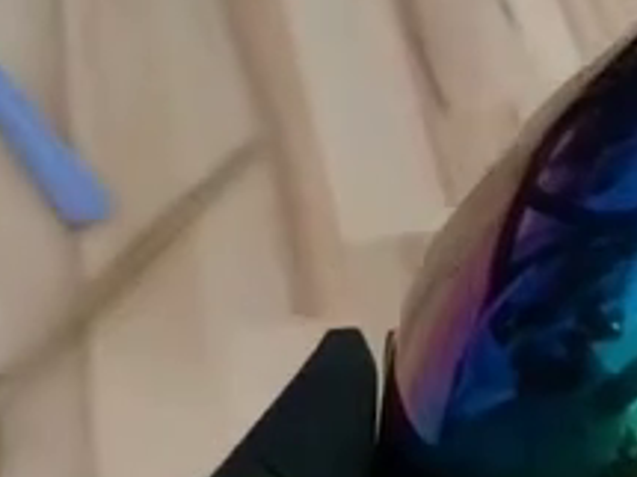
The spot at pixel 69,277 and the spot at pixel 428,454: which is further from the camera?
the spot at pixel 69,277
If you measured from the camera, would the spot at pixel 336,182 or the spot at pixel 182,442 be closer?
the spot at pixel 182,442
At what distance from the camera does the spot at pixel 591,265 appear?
6.9 centimeters
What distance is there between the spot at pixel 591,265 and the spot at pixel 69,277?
29.3 centimeters
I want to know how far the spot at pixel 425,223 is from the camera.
35.1 centimeters
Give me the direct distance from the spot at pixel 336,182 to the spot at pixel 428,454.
28.7 centimeters
